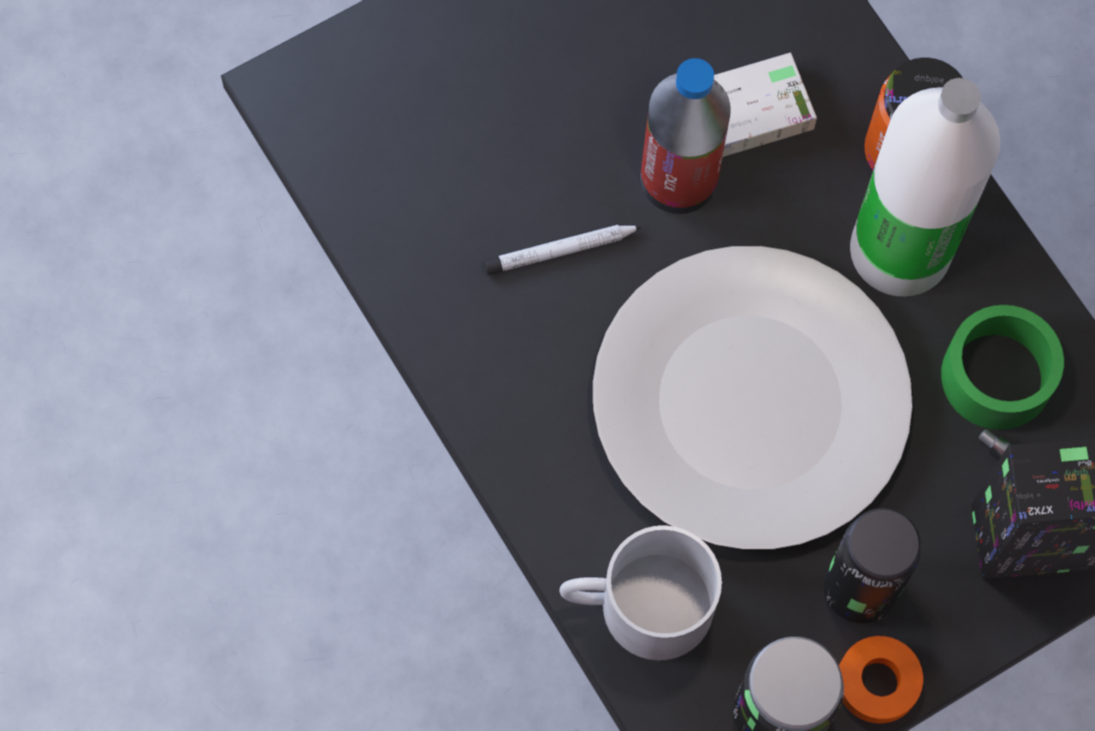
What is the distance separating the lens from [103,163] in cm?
317.5

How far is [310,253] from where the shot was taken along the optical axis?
3.140 meters

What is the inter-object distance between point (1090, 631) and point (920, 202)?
112.4 cm

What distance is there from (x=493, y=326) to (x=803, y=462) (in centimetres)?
28.8

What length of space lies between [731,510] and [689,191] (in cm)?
27.5

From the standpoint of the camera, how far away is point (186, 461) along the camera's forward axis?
3052 mm

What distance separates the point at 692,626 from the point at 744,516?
140 mm

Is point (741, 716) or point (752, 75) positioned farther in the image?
point (752, 75)

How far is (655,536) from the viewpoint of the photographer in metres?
2.075

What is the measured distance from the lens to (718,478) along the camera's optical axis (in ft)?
7.064

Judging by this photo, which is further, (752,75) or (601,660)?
(752,75)

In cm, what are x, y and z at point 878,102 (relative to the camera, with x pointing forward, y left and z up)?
(217.2, -27.9, 22.2)

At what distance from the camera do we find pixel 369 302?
220.4 centimetres

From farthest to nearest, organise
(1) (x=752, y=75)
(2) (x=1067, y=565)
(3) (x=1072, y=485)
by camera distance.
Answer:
(1) (x=752, y=75) > (2) (x=1067, y=565) > (3) (x=1072, y=485)

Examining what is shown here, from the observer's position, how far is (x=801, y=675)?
6.500ft

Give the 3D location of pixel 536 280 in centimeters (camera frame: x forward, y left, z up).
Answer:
(221.3, 0.9, 7.3)

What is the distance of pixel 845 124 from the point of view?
7.432ft
